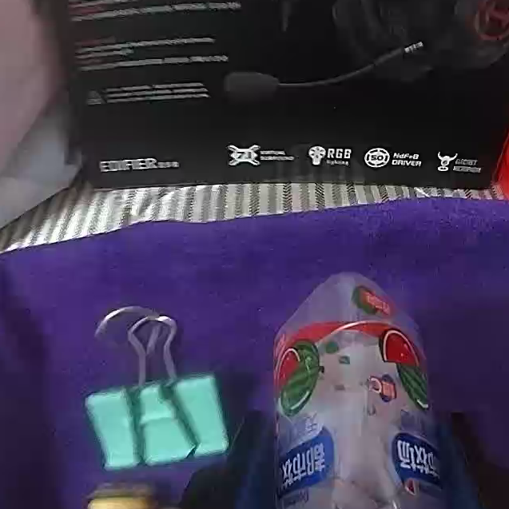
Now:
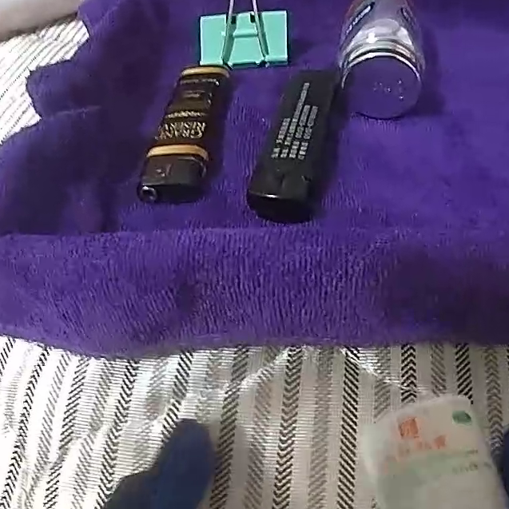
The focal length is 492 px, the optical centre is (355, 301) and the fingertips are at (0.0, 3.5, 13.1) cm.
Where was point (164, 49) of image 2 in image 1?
[51, 405]
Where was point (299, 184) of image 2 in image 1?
out of view
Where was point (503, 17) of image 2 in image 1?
out of view
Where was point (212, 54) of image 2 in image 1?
[120, 449]
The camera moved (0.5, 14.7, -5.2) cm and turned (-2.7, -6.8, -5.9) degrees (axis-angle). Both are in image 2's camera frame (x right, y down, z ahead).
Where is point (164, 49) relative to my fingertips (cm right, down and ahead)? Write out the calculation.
Same point in image 1: (51, 405)
Lens distortion: too large to triangulate
Estimated depth ~ 20.4 cm
Right of the camera ~ -9.3 cm
Down from the camera ~ -12.3 cm
Offset = (right, down, depth) - fingertips = (-9.3, -12.3, 20.4) - (0.0, 3.5, 13.1) = (-9.3, -15.8, 7.3) cm
Between the fingers? no
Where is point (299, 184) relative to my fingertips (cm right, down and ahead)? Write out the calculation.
Same point in image 1: out of view, so can't triangulate
Estimated depth ~ 15.1 cm
Right of the camera = (x - centre x) * depth / focal length = (299 - 355) * 15.1 / 492 = -1.7 cm
Down from the camera = (y - centre y) * depth / focal length = (184 - 301) * 15.1 / 492 = -3.6 cm
Offset = (right, down, depth) - fingertips = (-1.7, -3.6, 15.1) - (0.0, 3.5, 13.1) = (-1.7, -7.1, 2.0) cm
Between the fingers? no
